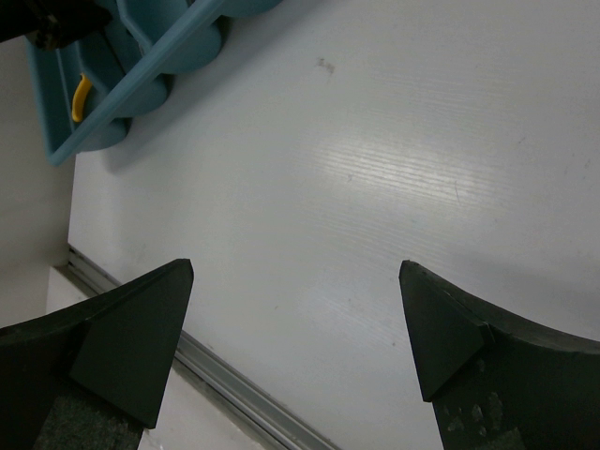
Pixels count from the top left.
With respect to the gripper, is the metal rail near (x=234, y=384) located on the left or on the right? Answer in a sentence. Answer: The metal rail near (x=234, y=384) is positioned to the gripper's left.
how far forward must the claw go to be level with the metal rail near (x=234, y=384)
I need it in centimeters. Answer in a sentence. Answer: For the fingertips to be even with the metal rail near (x=234, y=384), the arm must advance 6.5 cm.
